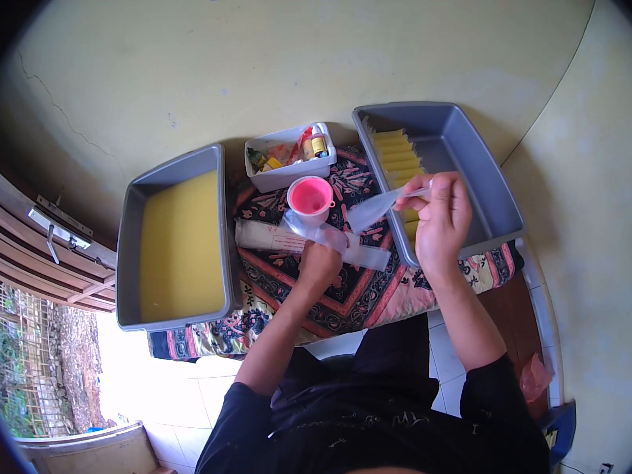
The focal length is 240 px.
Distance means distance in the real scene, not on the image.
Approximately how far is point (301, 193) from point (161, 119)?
1.172 ft

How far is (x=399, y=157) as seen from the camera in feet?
1.67

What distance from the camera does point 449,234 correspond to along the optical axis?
230mm

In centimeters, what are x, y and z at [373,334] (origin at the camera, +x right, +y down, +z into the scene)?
(15.8, 27.0, 61.7)

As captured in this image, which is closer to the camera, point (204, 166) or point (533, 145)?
point (204, 166)

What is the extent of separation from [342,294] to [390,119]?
1.382 feet

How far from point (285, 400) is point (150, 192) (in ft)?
2.12

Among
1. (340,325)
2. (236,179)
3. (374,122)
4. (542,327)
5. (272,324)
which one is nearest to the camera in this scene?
(272,324)

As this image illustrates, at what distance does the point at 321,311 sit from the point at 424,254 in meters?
0.27

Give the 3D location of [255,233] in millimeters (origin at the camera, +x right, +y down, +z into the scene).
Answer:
(-132, -8, 520)

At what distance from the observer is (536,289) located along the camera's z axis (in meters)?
0.74

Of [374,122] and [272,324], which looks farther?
[374,122]

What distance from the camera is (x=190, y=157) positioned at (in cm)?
50.3

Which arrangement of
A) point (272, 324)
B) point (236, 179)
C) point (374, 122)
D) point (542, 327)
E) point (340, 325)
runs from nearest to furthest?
point (272, 324) → point (340, 325) → point (374, 122) → point (236, 179) → point (542, 327)

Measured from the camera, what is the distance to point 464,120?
0.49 m

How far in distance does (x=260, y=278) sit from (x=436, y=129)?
0.59 metres

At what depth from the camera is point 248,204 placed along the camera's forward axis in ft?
1.85

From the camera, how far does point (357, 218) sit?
1.300 ft

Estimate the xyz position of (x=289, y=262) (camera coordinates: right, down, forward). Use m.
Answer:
(-0.057, 0.055, 0.516)

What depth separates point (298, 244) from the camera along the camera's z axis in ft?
1.64

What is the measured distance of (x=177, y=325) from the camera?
1.159 feet

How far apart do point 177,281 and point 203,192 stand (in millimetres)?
234

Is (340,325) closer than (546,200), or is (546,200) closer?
(340,325)
